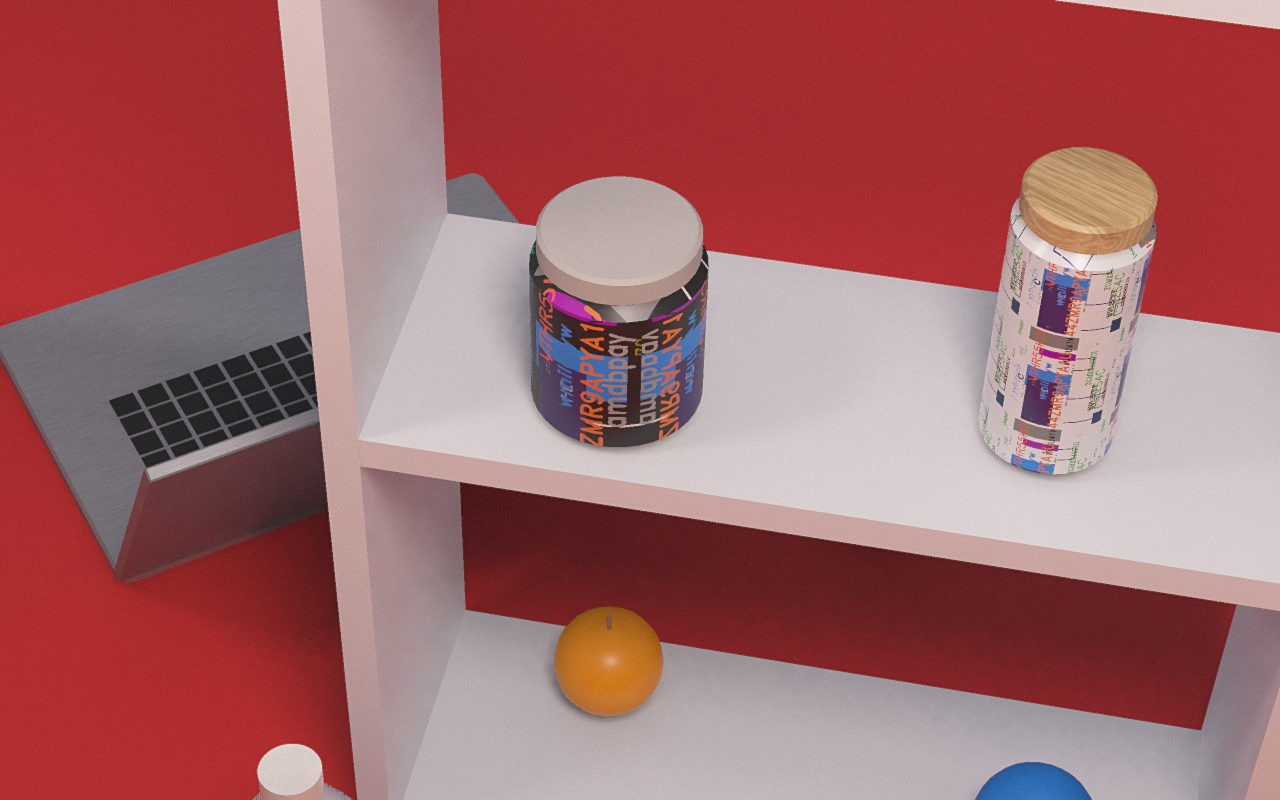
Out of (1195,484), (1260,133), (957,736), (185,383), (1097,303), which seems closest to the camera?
(1097,303)

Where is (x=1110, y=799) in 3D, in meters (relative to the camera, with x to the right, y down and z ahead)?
(0.257, 0.218, 1.370)

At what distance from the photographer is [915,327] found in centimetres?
119.4

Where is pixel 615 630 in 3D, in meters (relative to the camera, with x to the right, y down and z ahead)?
(-0.013, 0.127, 1.376)

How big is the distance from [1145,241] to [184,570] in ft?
2.248

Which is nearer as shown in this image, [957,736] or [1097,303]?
[1097,303]

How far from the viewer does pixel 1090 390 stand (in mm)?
1084

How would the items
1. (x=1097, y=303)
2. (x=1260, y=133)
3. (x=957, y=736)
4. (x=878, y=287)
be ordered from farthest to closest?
(x=1260, y=133)
(x=957, y=736)
(x=878, y=287)
(x=1097, y=303)

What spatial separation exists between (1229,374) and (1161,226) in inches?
23.05

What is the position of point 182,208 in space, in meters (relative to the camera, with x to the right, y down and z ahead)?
(-0.317, -0.133, 1.738)

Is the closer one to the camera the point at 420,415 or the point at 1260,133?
the point at 420,415

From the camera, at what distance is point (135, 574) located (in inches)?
58.32

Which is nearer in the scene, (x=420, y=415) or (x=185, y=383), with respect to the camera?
(x=420, y=415)

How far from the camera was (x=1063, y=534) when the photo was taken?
110.0cm

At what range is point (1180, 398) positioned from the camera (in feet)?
3.816

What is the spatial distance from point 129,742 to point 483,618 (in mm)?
212

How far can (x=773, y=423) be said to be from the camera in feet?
3.760

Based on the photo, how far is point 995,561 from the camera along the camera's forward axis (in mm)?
1107

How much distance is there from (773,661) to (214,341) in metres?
0.442

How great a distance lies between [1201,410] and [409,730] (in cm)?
46.3

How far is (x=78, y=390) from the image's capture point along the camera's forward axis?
1.590 m

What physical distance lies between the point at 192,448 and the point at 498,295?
16.33 inches

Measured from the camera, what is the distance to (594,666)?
4.486 feet
